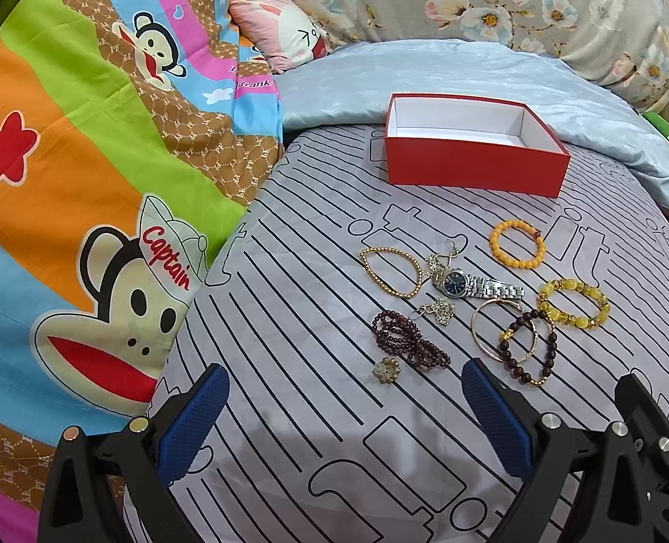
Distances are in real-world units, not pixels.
As the crow flies, the spot at pixel <280, 490> to the spot at pixel <121, 320> is 19 cm.
For the spot at pixel <282, 465> versus the spot at pixel <328, 114>, closer to the camera is the spot at pixel <282, 465>.
Depth comparison of the spot at pixel <280, 490> and the spot at pixel <121, 320>: the farther is the spot at pixel <121, 320>.
Going straight from the spot at pixel <537, 158> to the spot at pixel <328, 114> covers 35 cm.
The z-distance from the camera to the spot at pixel <367, 467> is 16 cm.
The distance of the spot at pixel <353, 225> from the spot at pixel <367, 467> is about 23 cm.
The estimated depth of the spot at pixel <537, 158> from the camera is 25 cm.
The distance from the camera to the spot at pixel <353, 225> is 30 cm.
